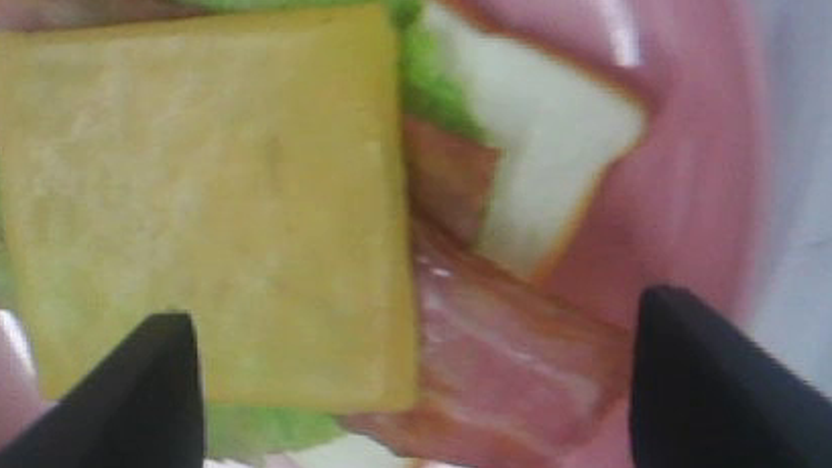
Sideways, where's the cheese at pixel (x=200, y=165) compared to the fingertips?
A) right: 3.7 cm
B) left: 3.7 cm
B
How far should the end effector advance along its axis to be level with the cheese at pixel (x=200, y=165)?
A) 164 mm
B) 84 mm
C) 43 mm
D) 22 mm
B
